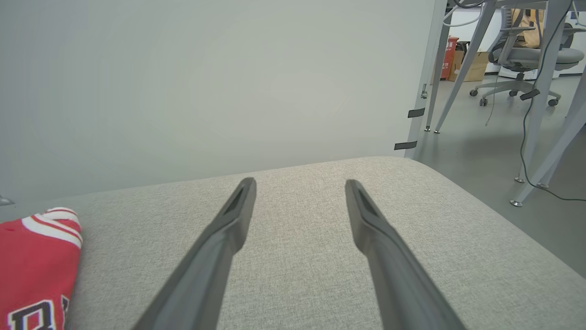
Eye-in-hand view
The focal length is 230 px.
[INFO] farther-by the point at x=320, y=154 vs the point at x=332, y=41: 0.13 metres
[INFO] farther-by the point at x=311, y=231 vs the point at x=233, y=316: 0.08 metres
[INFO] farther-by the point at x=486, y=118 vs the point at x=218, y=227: 1.54 metres
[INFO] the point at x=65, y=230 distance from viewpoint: 0.23 metres
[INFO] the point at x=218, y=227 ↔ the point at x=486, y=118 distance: 2.16 metres
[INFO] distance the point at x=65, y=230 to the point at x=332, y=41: 0.53 metres
